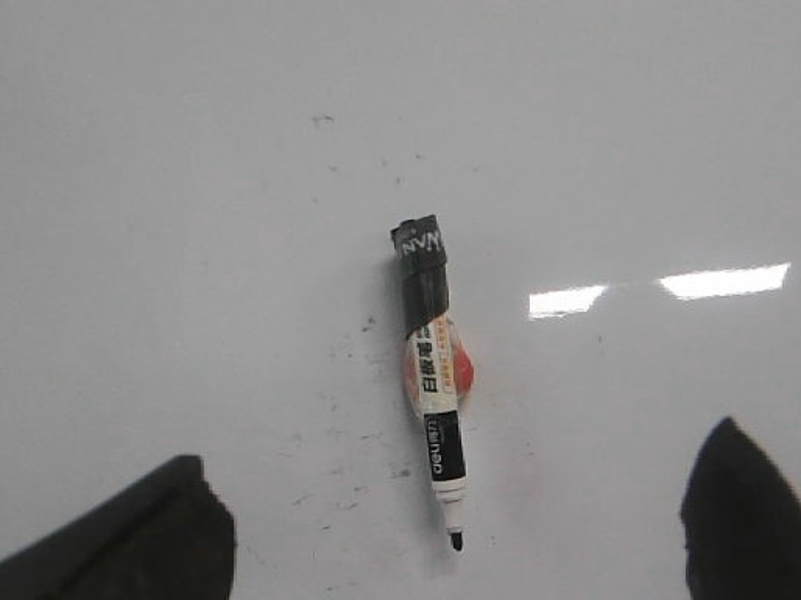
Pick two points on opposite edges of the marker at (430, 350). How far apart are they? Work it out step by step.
Physical span ~ 13.6 cm
Opposite edges: (416, 220), (452, 545)
Span in the image = sqrt((452 - 416)**2 + (545 - 220)**2) = 327 px
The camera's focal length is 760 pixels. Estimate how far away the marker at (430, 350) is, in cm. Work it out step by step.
Depth = focal length * physical span / span in the image = 760 * 13.6 / 327 = 31.6 cm
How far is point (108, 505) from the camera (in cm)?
8.7
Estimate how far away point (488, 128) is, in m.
0.345
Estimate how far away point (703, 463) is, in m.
0.110
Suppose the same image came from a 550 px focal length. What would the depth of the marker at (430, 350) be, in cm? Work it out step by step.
Depth = focal length * physical span / span in the image = 550 * 13.6 / 327 = 22.9 cm
